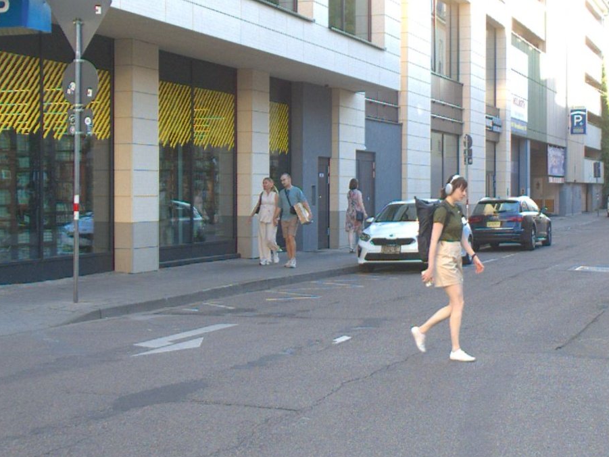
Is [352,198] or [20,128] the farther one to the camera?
[352,198]

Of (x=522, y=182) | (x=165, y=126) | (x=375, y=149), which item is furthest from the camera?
(x=522, y=182)

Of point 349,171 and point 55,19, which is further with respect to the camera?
point 349,171

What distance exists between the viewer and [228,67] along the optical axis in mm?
21842

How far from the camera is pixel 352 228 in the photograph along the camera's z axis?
26.7 metres

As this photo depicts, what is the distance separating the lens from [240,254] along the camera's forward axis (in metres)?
23.1

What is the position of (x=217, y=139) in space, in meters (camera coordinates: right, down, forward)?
(-1.76, -1.72, 22.30)

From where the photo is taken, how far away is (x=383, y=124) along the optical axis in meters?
31.5

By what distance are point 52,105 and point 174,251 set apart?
6348mm

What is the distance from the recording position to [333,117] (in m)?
27.5

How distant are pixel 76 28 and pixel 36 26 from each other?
0.48 meters

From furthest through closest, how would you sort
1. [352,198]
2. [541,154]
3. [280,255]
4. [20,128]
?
[541,154] > [352,198] > [280,255] > [20,128]

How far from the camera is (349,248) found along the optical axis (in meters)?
28.0

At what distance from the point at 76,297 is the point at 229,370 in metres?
6.30

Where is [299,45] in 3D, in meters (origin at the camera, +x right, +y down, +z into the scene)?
(-0.11, -3.45, 21.59)

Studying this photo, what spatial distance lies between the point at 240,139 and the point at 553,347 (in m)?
12.4

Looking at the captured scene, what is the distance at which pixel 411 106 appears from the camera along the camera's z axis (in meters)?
33.2

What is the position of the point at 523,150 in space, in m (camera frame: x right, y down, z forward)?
(10.88, -3.70, 53.63)

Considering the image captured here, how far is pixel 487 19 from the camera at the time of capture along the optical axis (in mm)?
42980

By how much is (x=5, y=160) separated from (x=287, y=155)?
13325 mm

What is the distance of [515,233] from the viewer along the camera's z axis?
29.6 metres

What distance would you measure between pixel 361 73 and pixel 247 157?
374 centimetres

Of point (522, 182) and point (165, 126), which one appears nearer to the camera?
point (165, 126)
